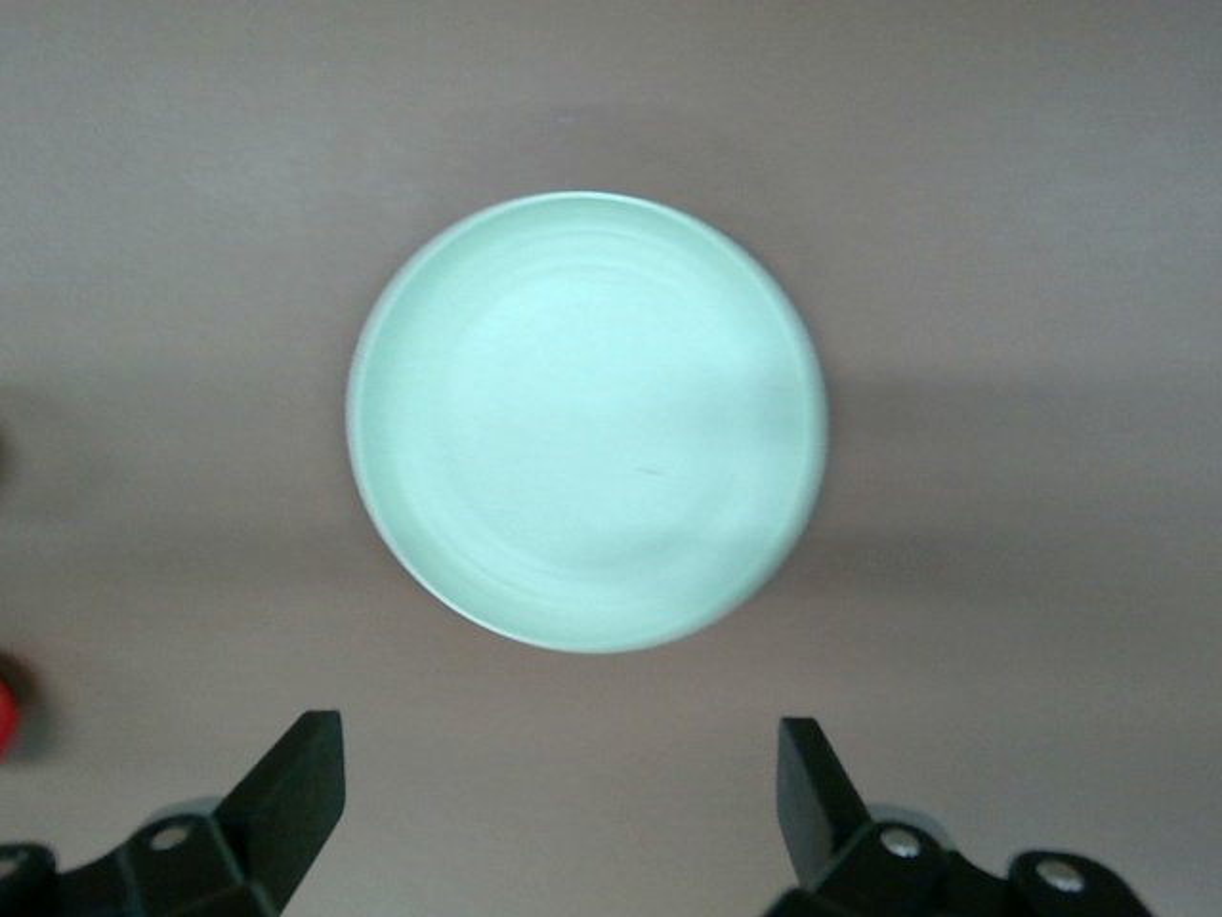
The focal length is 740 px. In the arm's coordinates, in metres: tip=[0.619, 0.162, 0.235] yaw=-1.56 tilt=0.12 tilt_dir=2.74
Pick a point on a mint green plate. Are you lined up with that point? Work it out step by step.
Mint green plate: pixel (587, 430)
Spot straight below the gripper: (611, 478)
Offset right in the picture ≈ -0.012 m
Offset up in the picture ≈ 0.026 m
Picture right, in the arm's axes = (cos(yaw), sin(yaw)) = (cos(-1.56), sin(-1.56)) = (0.011, -1.000)
Picture up, in the arm's axes = (-sin(yaw), cos(yaw)) = (1.000, 0.011)
Move = offset right · picture right + offset up · picture up = -0.012 · (0.011, -1.000) + 0.026 · (1.000, 0.011) = (0.026, 0.012) m
Target = tip + move = (0.619, 0.162) + (0.026, 0.012) = (0.645, 0.174) m
Distance to move = √(0.026² + 0.012²) = 0.029 m
Lined up (within 0.02 m)? 0.029 ≥ 0.02, so no
